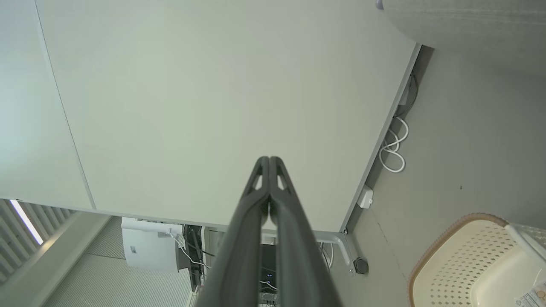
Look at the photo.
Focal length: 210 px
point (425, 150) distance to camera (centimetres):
63.5
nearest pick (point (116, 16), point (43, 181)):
point (116, 16)
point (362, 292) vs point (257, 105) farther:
point (362, 292)
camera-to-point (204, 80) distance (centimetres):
66.4
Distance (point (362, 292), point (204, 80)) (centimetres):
106.6
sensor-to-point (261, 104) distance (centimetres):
70.5
